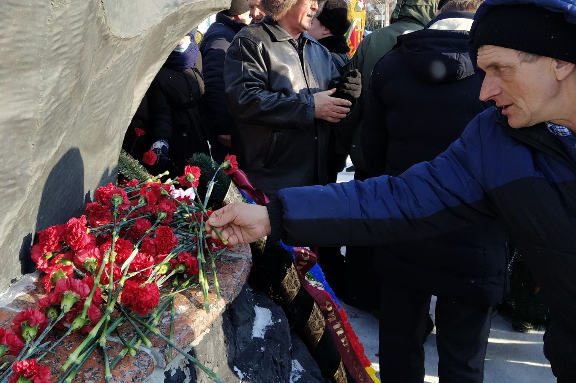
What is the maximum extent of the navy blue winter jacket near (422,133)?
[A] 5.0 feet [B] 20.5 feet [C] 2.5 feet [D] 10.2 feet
C
